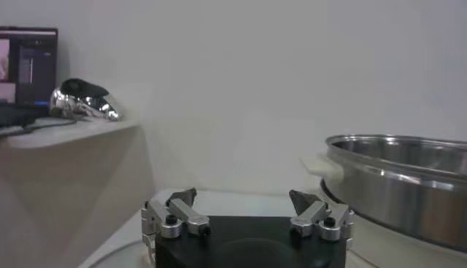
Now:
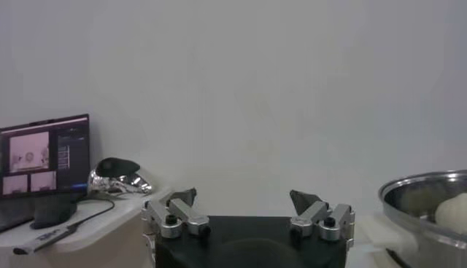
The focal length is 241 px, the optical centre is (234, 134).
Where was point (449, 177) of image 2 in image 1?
[388, 140]
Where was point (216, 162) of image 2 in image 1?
[186, 103]
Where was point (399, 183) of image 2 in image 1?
[346, 138]
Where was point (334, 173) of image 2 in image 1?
[295, 131]
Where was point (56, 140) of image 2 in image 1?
[18, 51]
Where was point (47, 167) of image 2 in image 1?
[5, 78]
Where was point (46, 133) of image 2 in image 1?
[6, 41]
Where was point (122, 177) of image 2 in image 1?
[88, 99]
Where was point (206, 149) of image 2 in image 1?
[179, 88]
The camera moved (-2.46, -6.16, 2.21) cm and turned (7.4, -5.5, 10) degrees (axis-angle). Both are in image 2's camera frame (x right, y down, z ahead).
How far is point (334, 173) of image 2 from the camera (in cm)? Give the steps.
Match in image 1: (295, 131)
Lens distortion: small
With the camera's turn undone = (295, 131) rotated by (-7.4, 5.5, -10) degrees = (322, 149)
Parallax in y = 149 − 173 = -24 px
Pixels from centre = 149 − 134 = 15 px
Depth = (focal length × move down − pixels from centre × move ahead) / parallax = (241 × (-6.16) − 15 × 2.21) / (-24) = (-1484.56 − 33.15) / (-24) = -1517.71 / (-24) = 63.2 cm
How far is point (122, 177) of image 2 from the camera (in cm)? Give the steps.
Match in image 1: (88, 99)
Lens distortion: small
With the camera's turn undone = (88, 99) rotated by (-7.4, 5.5, -10) degrees = (117, 154)
Parallax in y = 154 − 177 = -23 px
Pixels from centre = 154 − 134 = 20 px
Depth = (focal length × move down − pixels from centre × move ahead) / parallax = (241 × (-6.16) − 20 × 2.21) / (-23) = (-1484.56 − 44.2) / (-23) = -1528.76 / (-23) = 66.5 cm
